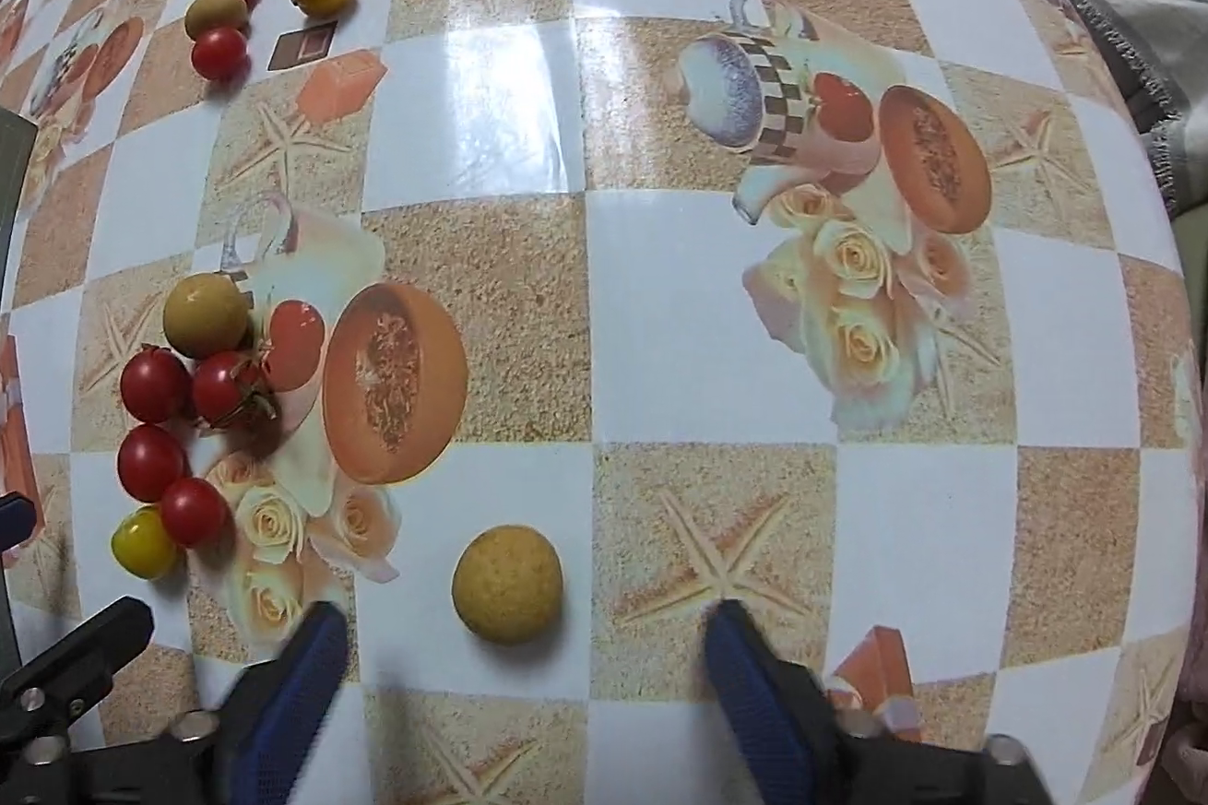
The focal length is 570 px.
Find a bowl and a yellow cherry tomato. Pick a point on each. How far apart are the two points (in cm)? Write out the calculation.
Bowl: pixel (392, 360), depth ≈ 14.5 cm
Yellow cherry tomato: pixel (141, 547), depth ≈ 14.0 cm
Gap across the image ≈ 9.5 cm
Depth gap = 14.5 - 14.0 = 0.5 cm
Straight-line distance = sqrt(gap across the image^2 + depth gap^2) = sqrt(9.5^2 + 0.5^2) = 9.5 cm
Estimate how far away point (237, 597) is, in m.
0.153
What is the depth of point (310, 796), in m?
0.149
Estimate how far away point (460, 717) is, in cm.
14.2
